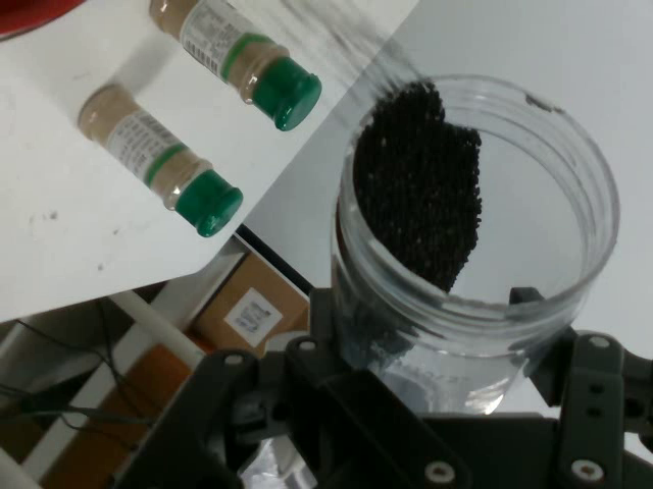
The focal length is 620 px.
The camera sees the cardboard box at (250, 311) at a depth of 131cm.
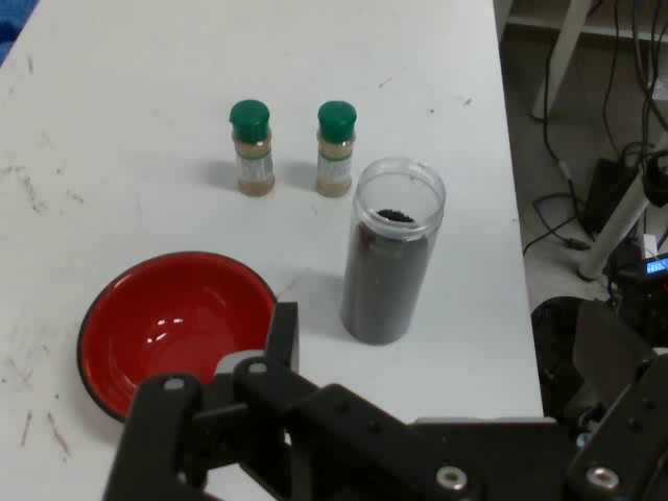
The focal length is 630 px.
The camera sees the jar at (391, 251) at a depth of 43cm.
